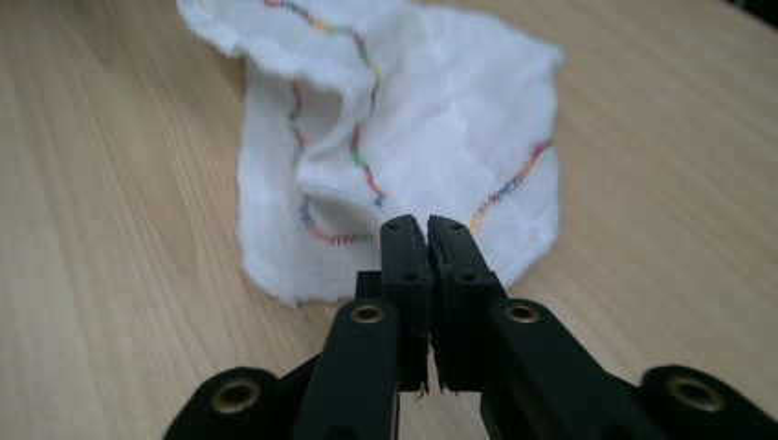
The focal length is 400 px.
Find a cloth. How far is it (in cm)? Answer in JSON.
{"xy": [400, 98], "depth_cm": 20.1}
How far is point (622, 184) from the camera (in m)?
0.21
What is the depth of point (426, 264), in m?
0.09
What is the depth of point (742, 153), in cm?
23.9
